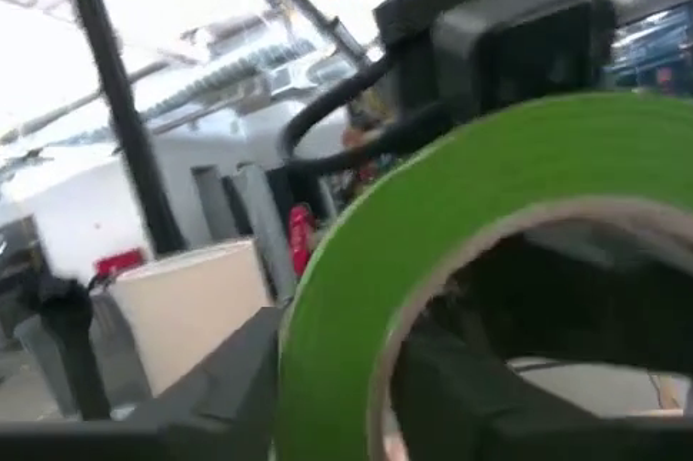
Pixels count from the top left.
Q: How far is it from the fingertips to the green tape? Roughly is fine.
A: 71 millimetres.
